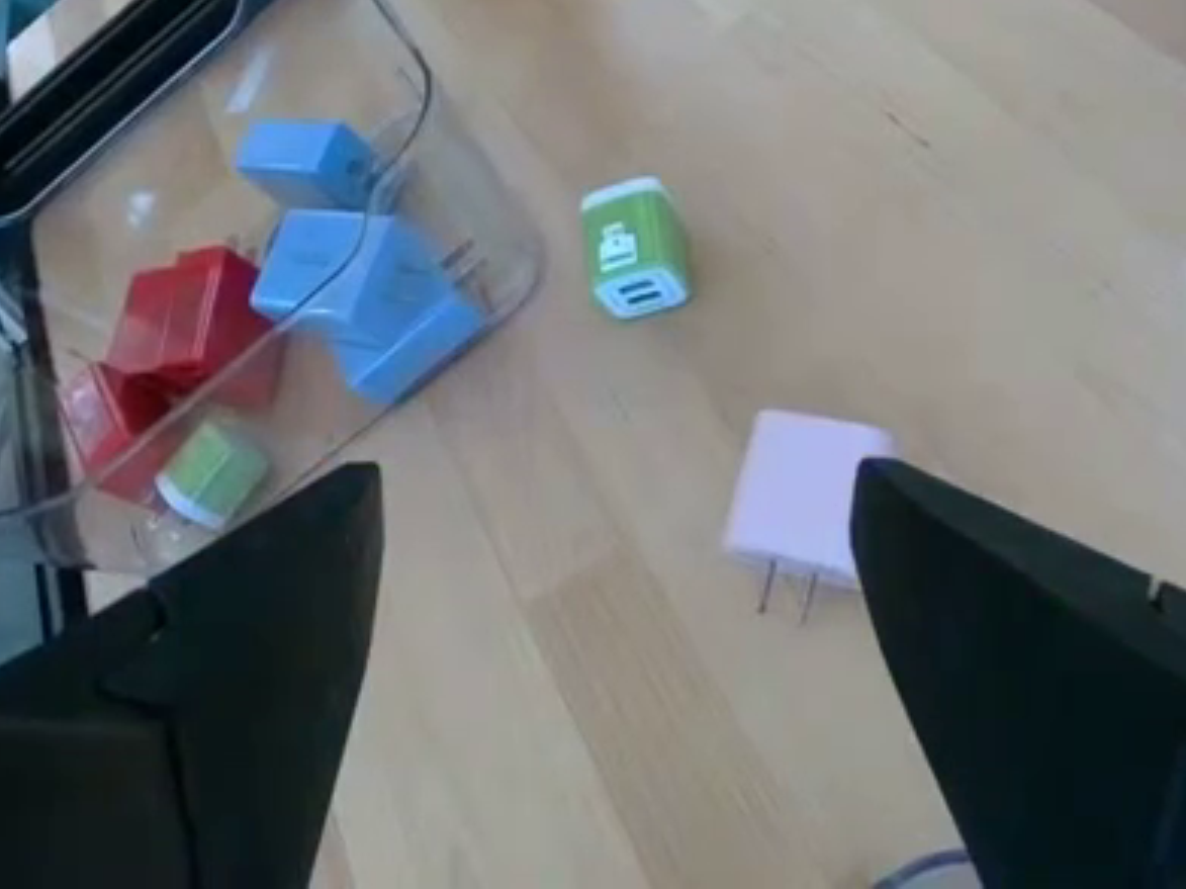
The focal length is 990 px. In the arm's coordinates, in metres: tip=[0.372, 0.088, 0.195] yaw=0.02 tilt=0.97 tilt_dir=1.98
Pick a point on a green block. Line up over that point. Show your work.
Green block: pixel (635, 247)
Spot straight below the gripper: (939, 728)
Gap right in the picture ≈ -0.068 m
Gap up in the picture ≈ 0.160 m
Picture right, in the arm's axes = (cos(yaw), sin(yaw)) = (cos(0.02), sin(0.02)) = (1.000, 0.020)
Picture up, in the arm's axes = (-sin(yaw), cos(yaw)) = (-0.020, 1.000)
Move = gap right × picture right + gap up × picture up = -0.068 × (1.000, 0.020) + 0.160 × (-0.020, 1.000) = (-0.071, 0.159) m
New position = tip + move = (0.372, 0.088) + (-0.071, 0.159) = (0.301, 0.247) m
Length of the move = √((-0.071)² + 0.159²) = 0.174 m
Lined up to begin with (within 0.02 m)? 0.174 ≥ 0.02, so no
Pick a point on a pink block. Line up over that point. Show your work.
Pink block: pixel (805, 502)
Spot straight below the gripper: (939, 728)
Gap right in the picture ≈ -0.023 m
Gap up in the picture ≈ 0.061 m
Picture right, in the arm's axes = (cos(yaw), sin(yaw)) = (cos(0.02), sin(0.02)) = (1.000, 0.020)
Picture up, in the arm's axes = (-sin(yaw), cos(yaw)) = (-0.020, 1.000)
Move = gap right × picture right + gap up × picture up = -0.023 × (1.000, 0.020) + 0.061 × (-0.020, 1.000) = (-0.024, 0.061) m
New position = tip + move = (0.372, 0.088) + (-0.024, 0.061) = (0.348, 0.149) m
Length of the move = √((-0.024)² + 0.061²) = 0.066 m
Lined up to begin with (within 0.02 m)? 0.066 ≥ 0.02, so no
